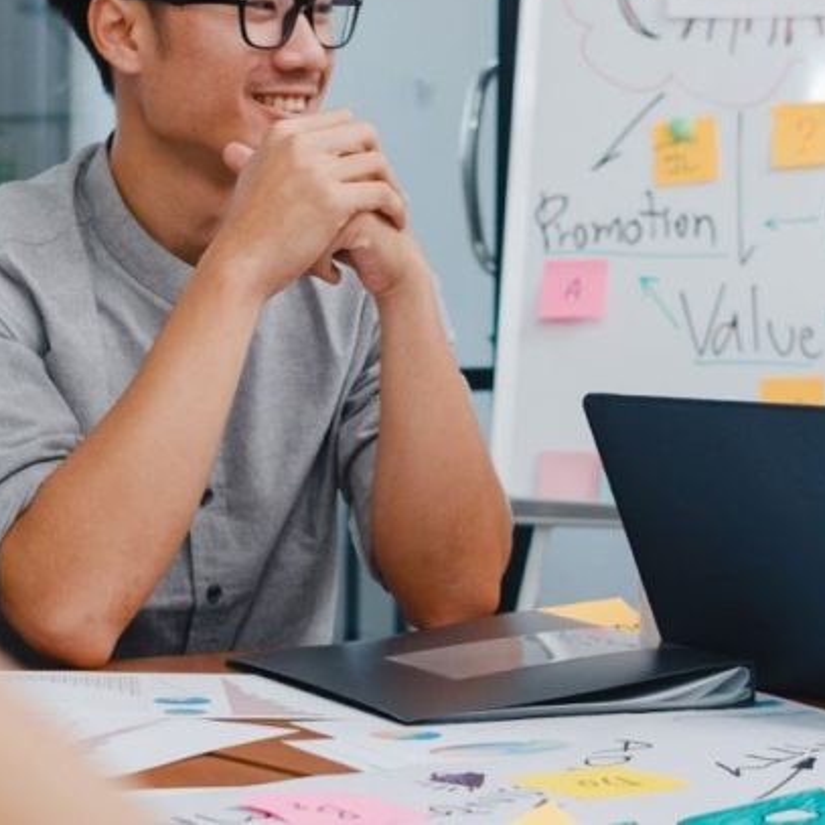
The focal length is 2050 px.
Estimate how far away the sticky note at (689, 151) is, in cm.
307.2
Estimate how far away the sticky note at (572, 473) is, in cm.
299.6
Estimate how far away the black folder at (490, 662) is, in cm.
140.7
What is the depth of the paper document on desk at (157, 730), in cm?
128.6
